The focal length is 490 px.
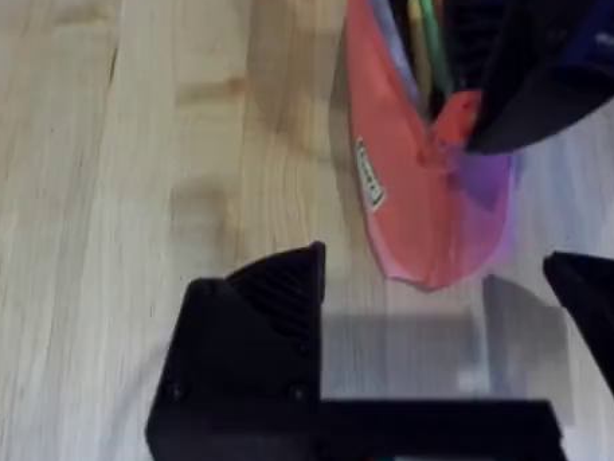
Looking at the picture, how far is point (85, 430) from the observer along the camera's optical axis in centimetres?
27.8

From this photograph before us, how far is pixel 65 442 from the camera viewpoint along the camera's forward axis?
27.7cm

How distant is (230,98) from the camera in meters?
0.33

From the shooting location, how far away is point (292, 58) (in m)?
0.33

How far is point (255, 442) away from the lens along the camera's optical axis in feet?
0.38

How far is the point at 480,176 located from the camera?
21.5 centimetres

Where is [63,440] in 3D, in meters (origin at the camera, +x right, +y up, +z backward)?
(-0.135, -0.116, -0.277)

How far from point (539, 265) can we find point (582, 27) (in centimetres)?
21.4

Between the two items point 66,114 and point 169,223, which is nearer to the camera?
point 169,223

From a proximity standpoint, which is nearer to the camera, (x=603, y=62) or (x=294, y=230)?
(x=603, y=62)

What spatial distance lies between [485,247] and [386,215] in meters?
0.05

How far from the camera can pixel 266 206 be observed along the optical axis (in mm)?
307

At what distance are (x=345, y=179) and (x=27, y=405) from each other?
22.6cm

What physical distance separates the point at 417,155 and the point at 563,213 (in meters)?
0.13

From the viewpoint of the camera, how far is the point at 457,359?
27.6cm

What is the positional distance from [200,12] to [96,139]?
0.11 meters

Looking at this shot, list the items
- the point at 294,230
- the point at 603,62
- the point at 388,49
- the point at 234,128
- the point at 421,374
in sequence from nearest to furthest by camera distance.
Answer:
the point at 603,62
the point at 388,49
the point at 421,374
the point at 294,230
the point at 234,128

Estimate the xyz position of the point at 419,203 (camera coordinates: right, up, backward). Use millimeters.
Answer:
(56, 13, -239)

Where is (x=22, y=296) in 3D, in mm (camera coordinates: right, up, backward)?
(-171, -40, -301)

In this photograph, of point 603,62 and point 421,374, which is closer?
point 603,62

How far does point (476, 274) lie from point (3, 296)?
0.28m

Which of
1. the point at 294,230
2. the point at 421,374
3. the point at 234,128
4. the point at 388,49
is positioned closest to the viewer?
the point at 388,49

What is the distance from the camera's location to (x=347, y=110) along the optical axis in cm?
32.1
